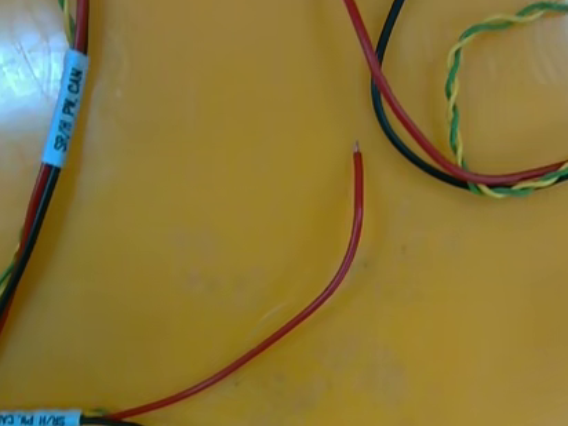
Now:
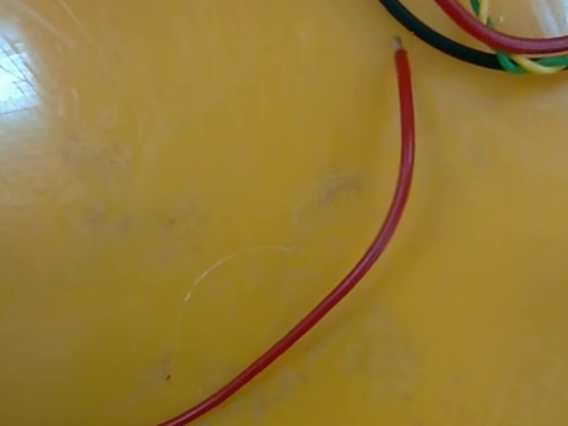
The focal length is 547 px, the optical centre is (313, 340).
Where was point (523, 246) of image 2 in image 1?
[482, 302]
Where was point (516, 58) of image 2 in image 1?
[479, 186]
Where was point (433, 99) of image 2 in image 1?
[425, 207]
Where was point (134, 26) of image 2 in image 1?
[230, 156]
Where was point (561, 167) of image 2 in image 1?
[509, 252]
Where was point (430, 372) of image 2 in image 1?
[418, 382]
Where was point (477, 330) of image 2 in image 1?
[450, 355]
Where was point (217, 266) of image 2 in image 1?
[278, 310]
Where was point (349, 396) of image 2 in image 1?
[363, 396]
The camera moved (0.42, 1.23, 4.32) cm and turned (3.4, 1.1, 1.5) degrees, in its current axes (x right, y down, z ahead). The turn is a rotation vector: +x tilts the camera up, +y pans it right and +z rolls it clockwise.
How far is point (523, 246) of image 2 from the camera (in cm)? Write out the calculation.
Match in image 1: (482, 302)
Lens distortion: small
Corrected for the turn = (482, 302) rotated by (-3.4, -1.1, -1.5) degrees = (470, 330)
Shift in y = 330 - 246 = 84 px
Pixels from centre = 330 - 340 = -10 px
Depth = (focal length * move down - pixels from centre * move ahead) / shift = (547 * 1.23 - (-10) * 4.32) / 84 = (672.81 - (-43.2)) / 84 = 716.01 / 84 = 8.5 cm
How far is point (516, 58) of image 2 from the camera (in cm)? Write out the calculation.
Match in image 1: (479, 186)
Lens distortion: small
Corrected for the turn = (479, 186) rotated by (-3.4, -1.1, -1.5) degrees = (462, 217)
Shift in y = 217 - 58 = 159 px
Pixels from centre = 217 - 340 = -123 px
Depth = (focal length * move down - pixels from centre * move ahead) / shift = (547 * 1.23 - (-123) * 4.32) / 159 = (672.81 - (-531.36)) / 159 = 1204.17 / 159 = 7.6 cm
